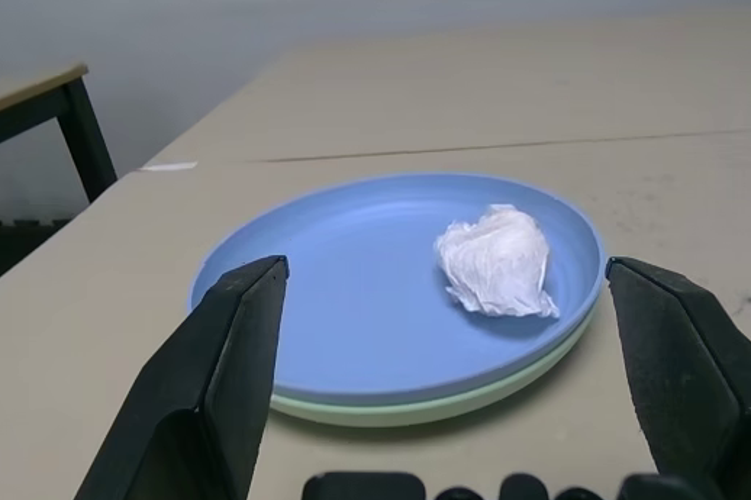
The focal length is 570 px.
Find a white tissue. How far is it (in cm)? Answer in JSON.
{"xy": [492, 258], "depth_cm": 24.8}
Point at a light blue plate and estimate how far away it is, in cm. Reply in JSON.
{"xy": [376, 334], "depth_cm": 26.6}
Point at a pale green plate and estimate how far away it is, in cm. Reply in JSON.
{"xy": [415, 413], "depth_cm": 20.3}
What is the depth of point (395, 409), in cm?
20.4
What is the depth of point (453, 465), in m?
0.205
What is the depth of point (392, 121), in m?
0.605
